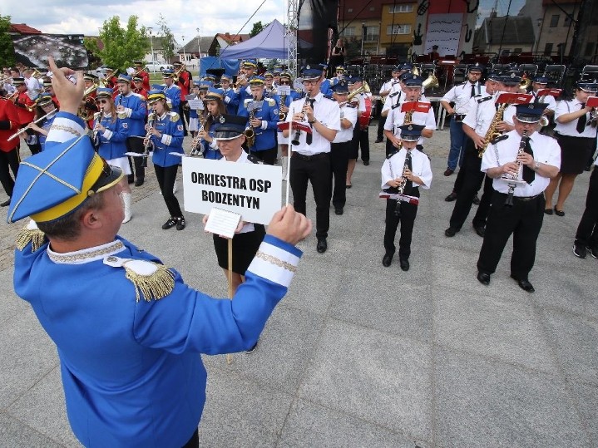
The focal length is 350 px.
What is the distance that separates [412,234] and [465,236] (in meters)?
0.85

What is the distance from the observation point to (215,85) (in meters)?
10.8

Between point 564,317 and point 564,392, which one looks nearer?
point 564,392

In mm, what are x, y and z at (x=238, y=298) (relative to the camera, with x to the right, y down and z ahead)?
(-223, 274, 1278)

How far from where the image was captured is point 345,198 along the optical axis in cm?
705

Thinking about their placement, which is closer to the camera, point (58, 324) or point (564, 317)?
point (58, 324)

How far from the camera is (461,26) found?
2174 centimetres

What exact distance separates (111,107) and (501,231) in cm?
640

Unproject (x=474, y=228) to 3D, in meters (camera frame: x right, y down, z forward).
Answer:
(2.99, 0.07, 6.03)

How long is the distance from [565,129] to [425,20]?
20.2 m

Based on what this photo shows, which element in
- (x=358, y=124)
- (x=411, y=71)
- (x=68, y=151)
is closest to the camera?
(x=68, y=151)

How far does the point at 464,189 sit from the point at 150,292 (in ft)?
18.1

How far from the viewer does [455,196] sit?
719 cm

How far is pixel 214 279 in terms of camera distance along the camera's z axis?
4.66m

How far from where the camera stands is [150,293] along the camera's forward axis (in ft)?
3.94

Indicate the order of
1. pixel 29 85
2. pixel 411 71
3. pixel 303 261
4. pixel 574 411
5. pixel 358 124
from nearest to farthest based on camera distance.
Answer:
pixel 574 411, pixel 303 261, pixel 358 124, pixel 411 71, pixel 29 85

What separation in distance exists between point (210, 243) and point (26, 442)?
3346 millimetres

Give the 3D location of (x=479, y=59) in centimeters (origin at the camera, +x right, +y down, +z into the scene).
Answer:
(936, -855, 1835)

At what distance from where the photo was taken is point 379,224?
6.26 metres

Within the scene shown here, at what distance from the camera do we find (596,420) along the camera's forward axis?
111 inches

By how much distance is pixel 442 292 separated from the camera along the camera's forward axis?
4407 mm

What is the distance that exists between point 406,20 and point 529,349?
1084 inches

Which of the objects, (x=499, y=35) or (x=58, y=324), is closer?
(x=58, y=324)
